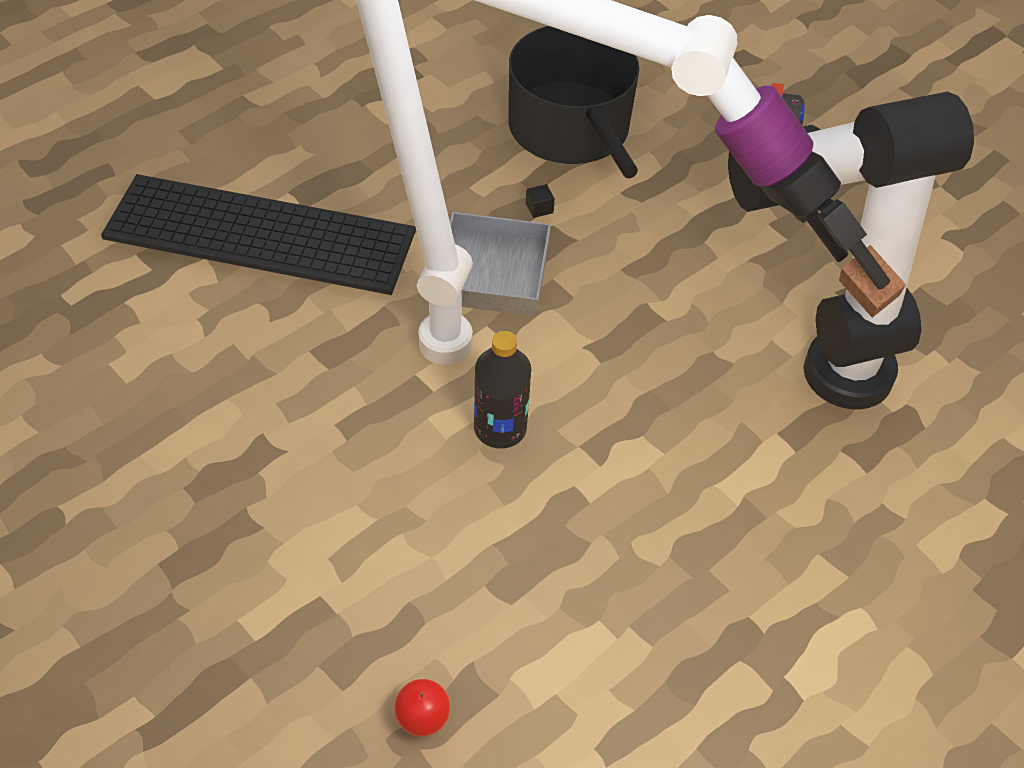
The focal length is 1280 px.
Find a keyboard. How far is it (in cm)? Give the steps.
Position in the image: (261, 233)
Edges: (118, 205), (403, 260)
Size in pixels = sqrt((403 - 118)^2 + (260 - 205)^2) = 290 px
Real size: about 43.2 cm
Distance from the camera = focal length * real size / size in pixels = 1280 * 43.2 / 290 = 190.7 cm
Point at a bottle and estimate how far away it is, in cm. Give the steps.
Position in the image: (502, 393)
Edges: (475, 388), (529, 390)
Size in pixels = sqrt((529 - 475)^2 + (390 - 388)^2) = 54 px
Real size: about 6.7 cm
Distance from the camera = focal length * real size / size in pixels = 1280 * 6.7 / 54 = 158.8 cm
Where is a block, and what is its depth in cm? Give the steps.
Position in the image: (867, 287)
Edges: (852, 259), (890, 302)
Size in pixels = sqrt((890 - 852)^2 + (302 - 259)^2) = 57 px
Real size: about 6.2 cm
Distance from the camera = focal length * real size / size in pixels = 1280 * 6.2 / 57 = 139.2 cm
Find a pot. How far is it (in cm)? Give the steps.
Position in the image: (572, 83)
Edges: (509, 100), (633, 103)
Size in pixels = sqrt((633 - 509)^2 + (103 - 100)^2) = 124 px
Real size: about 18.8 cm
Distance from the camera = focal length * real size / size in pixels = 1280 * 18.8 / 124 = 194.1 cm
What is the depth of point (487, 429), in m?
1.63
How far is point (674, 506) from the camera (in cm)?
161.5
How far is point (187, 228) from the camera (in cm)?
185.3
